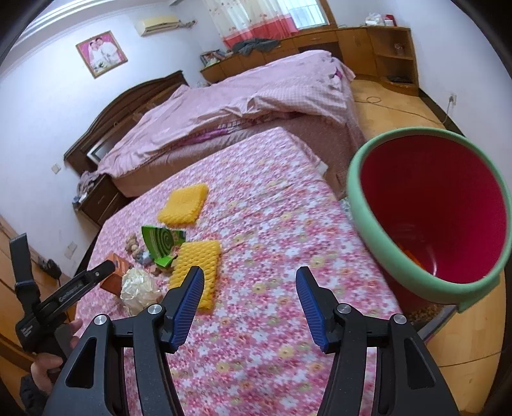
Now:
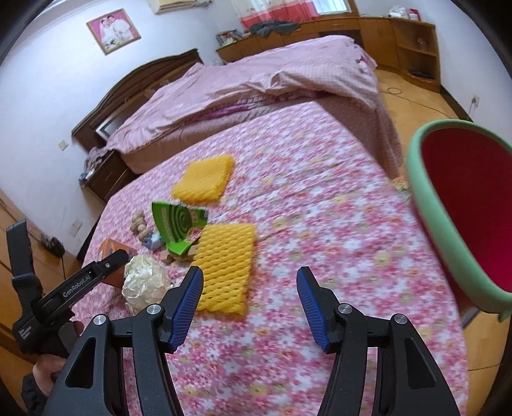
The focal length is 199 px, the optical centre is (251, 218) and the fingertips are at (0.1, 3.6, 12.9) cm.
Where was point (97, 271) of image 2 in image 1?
[88, 279]
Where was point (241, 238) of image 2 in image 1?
[208, 251]
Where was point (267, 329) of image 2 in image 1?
[228, 319]
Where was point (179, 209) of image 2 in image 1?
[163, 231]
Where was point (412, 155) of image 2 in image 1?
[350, 171]
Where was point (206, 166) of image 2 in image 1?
[185, 194]
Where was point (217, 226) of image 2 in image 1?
[191, 243]
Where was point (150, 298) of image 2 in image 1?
[142, 299]
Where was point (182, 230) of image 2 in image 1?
[167, 248]
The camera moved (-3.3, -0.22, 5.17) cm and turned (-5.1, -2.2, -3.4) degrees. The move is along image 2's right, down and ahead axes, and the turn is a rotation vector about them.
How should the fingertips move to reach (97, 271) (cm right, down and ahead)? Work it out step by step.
Match in image 1: (88, 279)
Lens distortion: too large to triangulate
Estimated depth ≈ 13.4 cm
Right of the camera ≈ -13.9 cm
Down from the camera ≈ 4.8 cm
From the fingertips = (right, down, depth) - fingertips = (-13.9, 4.8, 13.4) - (0.1, 3.6, 12.9) = (-14.0, 1.2, 0.5) cm
Between the fingers? no
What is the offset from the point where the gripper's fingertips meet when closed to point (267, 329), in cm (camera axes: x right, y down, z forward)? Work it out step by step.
Match in image 1: (228, 319)
Lens distortion: too large to triangulate
Estimated depth ≈ 13.1 cm
Right of the camera ≈ 1.2 cm
Down from the camera ≈ 8.2 cm
From the fingertips = (right, down, depth) - fingertips = (1.2, 8.2, 13.1) - (0.1, 3.6, 12.9) = (1.1, 4.6, 0.2) cm
Between the fingers? no
